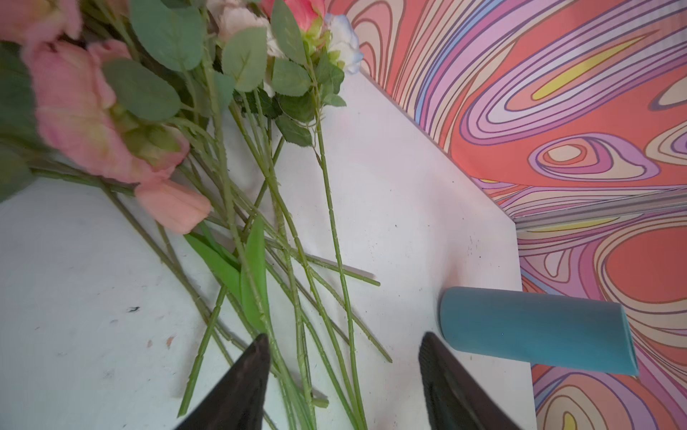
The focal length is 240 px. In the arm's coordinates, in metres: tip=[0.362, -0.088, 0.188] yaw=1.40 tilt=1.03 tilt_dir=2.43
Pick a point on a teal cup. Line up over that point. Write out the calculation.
Teal cup: at (542, 329)
Where the gripper would land: (225, 325)
Gap right in the image ≈ 0.345 m
Gap up in the image ≈ -0.012 m
Image right, in the arm's axes = (cos(yaw), sin(yaw)) = (cos(1.40), sin(1.40)) = (0.170, 0.985)
Image up, in the arm's axes = (-sin(yaw), cos(yaw)) = (-0.985, 0.170)
Move = gap right · image right + gap up · image up = 0.345 · (0.170, 0.985) + (-0.012) · (-0.985, 0.170) = (0.070, 0.338) m
New position = tip + move = (0.362, -0.088) + (0.070, 0.338) = (0.432, 0.250) m
Distance to move = √(0.070² + 0.338²) = 0.345 m
Lined up to begin with (within 0.02 m)? 0.345 ≥ 0.02, so no
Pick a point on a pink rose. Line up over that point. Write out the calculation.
Pink rose: at (306, 15)
Where the gripper would land: (225, 325)
Gap right in the image ≈ 0.012 m
Gap up in the image ≈ 0.290 m
Image right, in the arm's axes = (cos(yaw), sin(yaw)) = (cos(1.40), sin(1.40)) = (0.170, 0.985)
Image up, in the arm's axes = (-sin(yaw), cos(yaw)) = (-0.985, 0.170)
Move = gap right · image right + gap up · image up = 0.012 · (0.170, 0.985) + 0.290 · (-0.985, 0.170) = (-0.284, 0.061) m
New position = tip + move = (0.362, -0.088) + (-0.284, 0.061) = (0.078, -0.027) m
Distance to move = √((-0.284)² + 0.061²) = 0.290 m
Lined up to begin with (within 0.02 m)? 0.290 ≥ 0.02, so no
